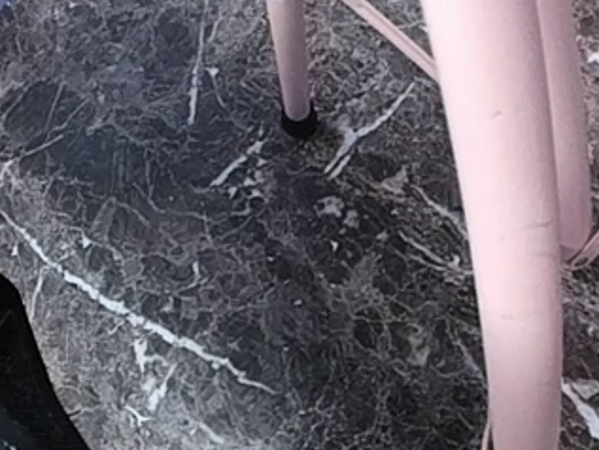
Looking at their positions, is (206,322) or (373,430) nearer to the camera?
(373,430)

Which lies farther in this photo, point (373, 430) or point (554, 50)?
point (373, 430)

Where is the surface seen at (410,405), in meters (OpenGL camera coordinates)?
(0.050, -0.078, -0.273)

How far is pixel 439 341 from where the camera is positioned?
280 mm

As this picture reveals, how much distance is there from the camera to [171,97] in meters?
0.427

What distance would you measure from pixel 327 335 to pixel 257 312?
42 millimetres

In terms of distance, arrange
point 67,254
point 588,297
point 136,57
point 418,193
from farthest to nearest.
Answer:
point 136,57
point 67,254
point 418,193
point 588,297

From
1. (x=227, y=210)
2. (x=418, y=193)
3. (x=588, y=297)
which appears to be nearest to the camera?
(x=588, y=297)

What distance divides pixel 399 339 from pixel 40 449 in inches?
7.58

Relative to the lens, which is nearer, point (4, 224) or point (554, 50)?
point (554, 50)

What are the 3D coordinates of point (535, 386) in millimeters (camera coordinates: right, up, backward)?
(39, -25, -98)

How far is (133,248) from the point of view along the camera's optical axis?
1.250 feet

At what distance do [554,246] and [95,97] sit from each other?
17.20 inches

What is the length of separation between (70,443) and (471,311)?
7.67 inches

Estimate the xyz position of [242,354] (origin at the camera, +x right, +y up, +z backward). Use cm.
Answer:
(-2.8, -6.5, -31.9)

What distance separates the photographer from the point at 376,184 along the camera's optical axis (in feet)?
1.079

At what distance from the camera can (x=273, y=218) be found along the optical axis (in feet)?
1.138

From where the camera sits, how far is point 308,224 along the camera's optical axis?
336mm

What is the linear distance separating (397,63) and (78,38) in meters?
0.297

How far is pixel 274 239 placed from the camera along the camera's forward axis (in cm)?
34.1

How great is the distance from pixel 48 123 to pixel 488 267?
18.04 inches

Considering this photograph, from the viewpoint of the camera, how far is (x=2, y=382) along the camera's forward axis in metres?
0.131

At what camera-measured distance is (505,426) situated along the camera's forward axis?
10.7 centimetres
